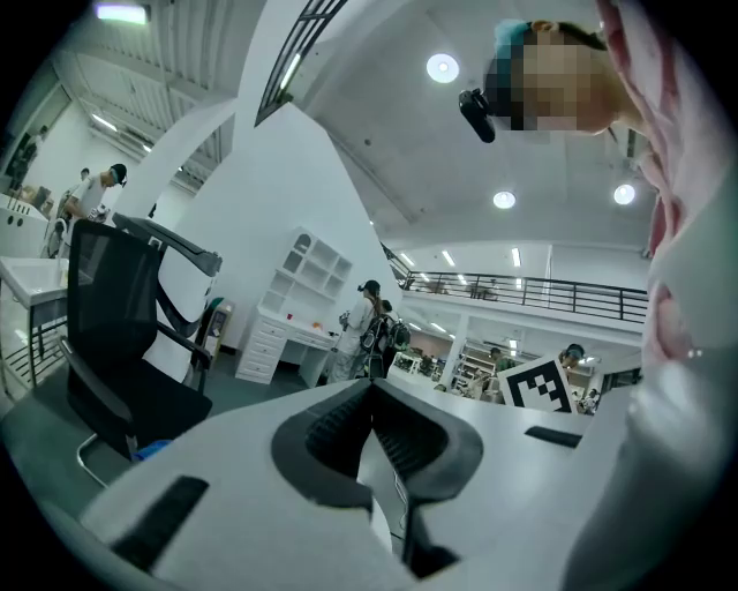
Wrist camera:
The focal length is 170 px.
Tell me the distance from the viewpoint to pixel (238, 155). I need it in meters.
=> I'd estimate 1.506 meters.
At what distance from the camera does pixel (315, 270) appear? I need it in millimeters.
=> About 2280 millimeters from the camera.
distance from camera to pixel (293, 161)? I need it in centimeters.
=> It's roughly 195.7 centimeters from the lens.
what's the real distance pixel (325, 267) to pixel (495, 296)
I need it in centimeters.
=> Somewhere around 503.9 centimeters.
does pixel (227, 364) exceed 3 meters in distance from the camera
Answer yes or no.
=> No.
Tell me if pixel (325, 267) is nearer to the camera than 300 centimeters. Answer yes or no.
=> Yes.
